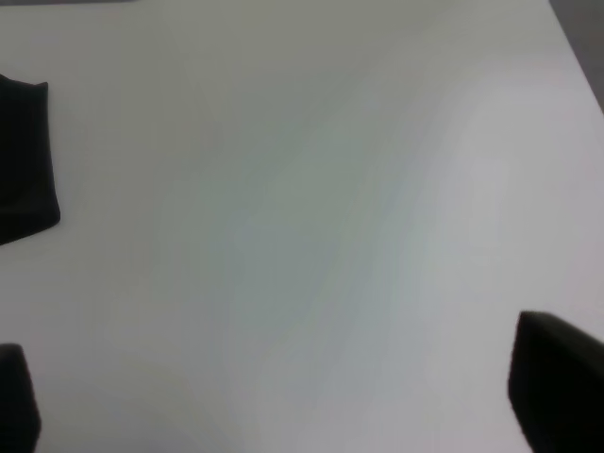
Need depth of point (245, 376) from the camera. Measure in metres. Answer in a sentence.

In camera coordinates, point (245, 376) has a depth of 0.267 metres.

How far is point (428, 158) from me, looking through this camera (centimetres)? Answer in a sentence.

The z-distance from the camera to point (428, 158) is 31.4 centimetres.

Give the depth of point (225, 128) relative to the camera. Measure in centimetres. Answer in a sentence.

Point (225, 128) lies at roughly 33.0 centimetres from the camera.

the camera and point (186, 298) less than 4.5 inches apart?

No

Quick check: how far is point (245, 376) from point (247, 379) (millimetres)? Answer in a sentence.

A string stretched from point (245, 376) to point (247, 379) would measure 2 millimetres.

